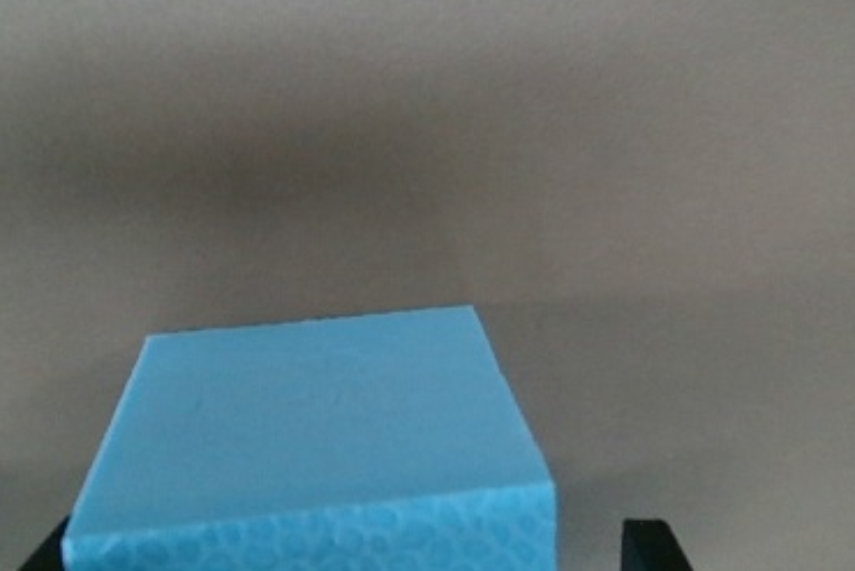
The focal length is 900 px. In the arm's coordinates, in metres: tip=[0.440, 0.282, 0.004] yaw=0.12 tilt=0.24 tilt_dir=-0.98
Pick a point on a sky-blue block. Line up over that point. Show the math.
Sky-blue block: at (313, 532)
Spot straight below the gripper: (366, 507)
Error right in the picture ≈ -0.008 m
Error up in the picture ≈ 0.037 m (measured parallel to the ground, though from here the point appears below the landing spot)
Picture right, in the arm's axes = (cos(yaw), sin(yaw)) = (cos(0.12), sin(0.12)) = (0.993, 0.120)
Picture up, in the arm's axes = (-sin(yaw), cos(yaw)) = (-0.120, 0.993)
Move = error right * picture right + error up * picture up = -0.008 * (0.993, 0.120) + 0.037 * (-0.120, 0.993) = (-0.012, 0.036) m
Target = tip + move = (0.440, 0.282) + (-0.012, 0.036) = (0.428, 0.318) m
Distance to move = sqrt((-0.012)^2 + 0.036^2) = 0.038 m
Already lined up (within 0.02 m)? 0.038 >= 0.02, so no
